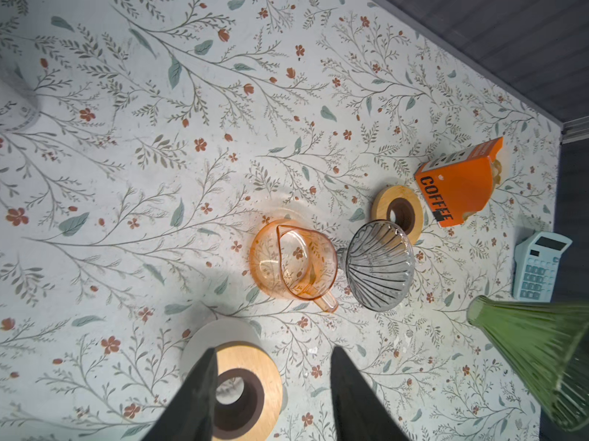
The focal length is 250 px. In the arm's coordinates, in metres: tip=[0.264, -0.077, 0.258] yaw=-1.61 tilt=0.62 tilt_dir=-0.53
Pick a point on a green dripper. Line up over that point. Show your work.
Green dripper: at (536, 333)
Where the gripper would land: (209, 276)
Gap right in the picture: about 0.221 m
Gap up in the picture: about -0.021 m
Picture right, in the arm's axes = (cos(yaw), sin(yaw)) = (cos(-1.61), sin(-1.61)) = (-0.039, -0.999)
Picture up, in the arm's axes = (-sin(yaw), cos(yaw)) = (0.999, -0.039)
Move = gap right * picture right + gap up * picture up = 0.221 * (-0.039, -0.999) + (-0.021) * (0.999, -0.039) = (-0.030, -0.220) m
Goal = tip + move = (0.264, -0.077) + (-0.030, -0.220) = (0.234, -0.297) m
Distance to move = sqrt((-0.030)^2 + (-0.220)^2) = 0.222 m
Lined up before moving (within 0.02 m)? 0.222 >= 0.02, so no
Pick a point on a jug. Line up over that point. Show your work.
Jug: at (293, 254)
Where the gripper would land: (209, 276)
Gap right in the picture: about 0.120 m
Gap up in the picture: about 0.025 m
Picture right, in the arm's axes = (cos(yaw), sin(yaw)) = (cos(-1.61), sin(-1.61)) = (-0.039, -0.999)
Picture up, in the arm's axes = (-sin(yaw), cos(yaw)) = (0.999, -0.039)
Move = gap right * picture right + gap up * picture up = 0.120 * (-0.039, -0.999) + 0.025 * (0.999, -0.039) = (0.020, -0.121) m
Goal = tip + move = (0.264, -0.077) + (0.020, -0.121) = (0.284, -0.198) m
Distance to move = sqrt(0.020^2 + (-0.121)^2) = 0.123 m
Lined up before moving (within 0.02 m)? 0.123 >= 0.02, so no
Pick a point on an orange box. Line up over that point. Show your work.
Orange box: at (458, 179)
Where the gripper would land: (209, 276)
Gap right in the picture: about 0.375 m
Gap up in the picture: about 0.135 m
Picture right, in the arm's axes = (cos(yaw), sin(yaw)) = (cos(-1.61), sin(-1.61)) = (-0.039, -0.999)
Picture up, in the arm's axes = (-sin(yaw), cos(yaw)) = (0.999, -0.039)
Move = gap right * picture right + gap up * picture up = 0.375 * (-0.039, -0.999) + 0.135 * (0.999, -0.039) = (0.120, -0.380) m
Goal = tip + move = (0.264, -0.077) + (0.120, -0.380) = (0.384, -0.457) m
Distance to move = sqrt(0.120^2 + (-0.380)^2) = 0.398 m
Lined up before moving (within 0.02 m)? 0.398 >= 0.02, so no
